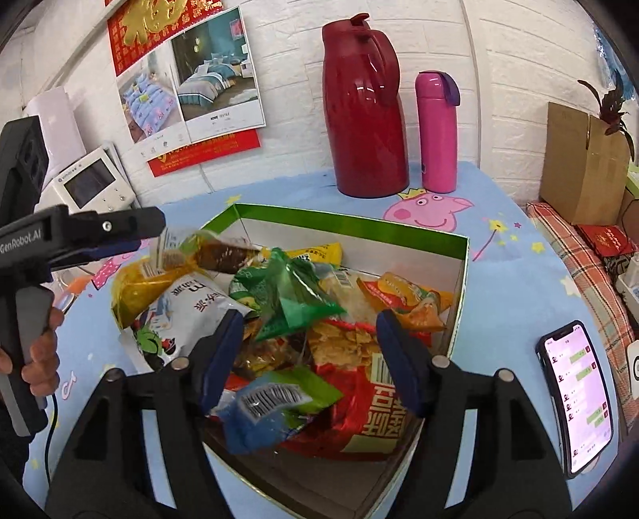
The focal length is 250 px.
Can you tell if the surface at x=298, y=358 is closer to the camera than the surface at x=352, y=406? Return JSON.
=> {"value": false}
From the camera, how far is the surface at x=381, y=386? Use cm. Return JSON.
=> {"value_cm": 10.6}
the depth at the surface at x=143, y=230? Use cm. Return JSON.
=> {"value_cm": 11.8}
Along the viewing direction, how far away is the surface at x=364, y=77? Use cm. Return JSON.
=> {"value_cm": 28.7}
